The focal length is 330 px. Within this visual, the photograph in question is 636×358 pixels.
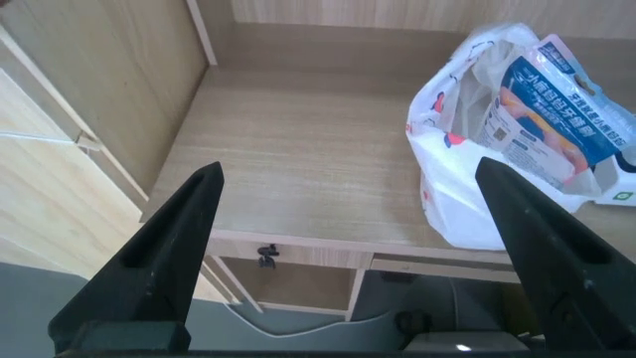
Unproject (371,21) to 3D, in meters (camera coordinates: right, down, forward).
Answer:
(0.114, -0.334, 0.661)

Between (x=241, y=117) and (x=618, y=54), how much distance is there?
716 millimetres

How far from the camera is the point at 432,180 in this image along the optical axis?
36.9cm

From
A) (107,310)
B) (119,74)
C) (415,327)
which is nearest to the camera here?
(107,310)

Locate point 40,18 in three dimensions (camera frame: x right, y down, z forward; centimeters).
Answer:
(-25.5, -15.7, 30.7)

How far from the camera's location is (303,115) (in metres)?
0.536

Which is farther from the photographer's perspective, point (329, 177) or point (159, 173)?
point (159, 173)

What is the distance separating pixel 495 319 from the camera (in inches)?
40.19

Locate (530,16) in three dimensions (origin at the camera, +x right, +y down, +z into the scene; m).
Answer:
(0.414, -0.328, 0.626)

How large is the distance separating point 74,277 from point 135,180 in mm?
972

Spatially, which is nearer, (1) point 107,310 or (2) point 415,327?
(1) point 107,310

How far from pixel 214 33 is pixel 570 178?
1.888 ft

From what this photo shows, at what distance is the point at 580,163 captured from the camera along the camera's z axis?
0.344 meters

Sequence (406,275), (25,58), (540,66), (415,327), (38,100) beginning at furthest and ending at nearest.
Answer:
(406,275) > (415,327) > (540,66) > (38,100) > (25,58)

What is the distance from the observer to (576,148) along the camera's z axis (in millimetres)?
343

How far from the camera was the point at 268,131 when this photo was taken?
1.700ft

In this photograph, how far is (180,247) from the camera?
0.303 feet

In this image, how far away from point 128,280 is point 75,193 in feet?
1.675

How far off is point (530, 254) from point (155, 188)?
467mm

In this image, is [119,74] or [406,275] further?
[406,275]

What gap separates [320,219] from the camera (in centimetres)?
43.3

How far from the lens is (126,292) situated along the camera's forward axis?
7.5 cm

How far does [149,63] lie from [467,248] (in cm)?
48.2
